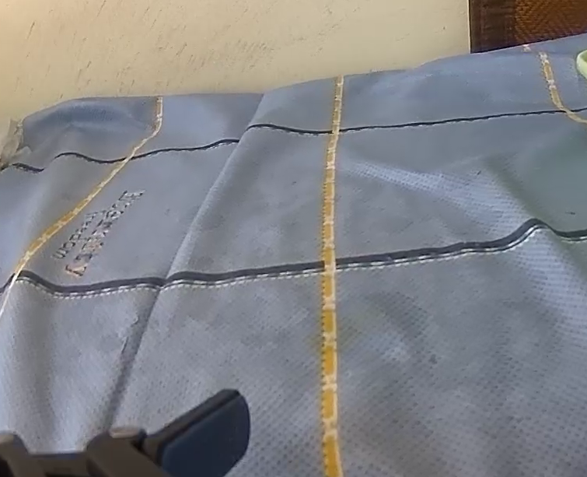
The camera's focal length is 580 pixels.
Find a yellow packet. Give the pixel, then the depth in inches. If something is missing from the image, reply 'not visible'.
not visible
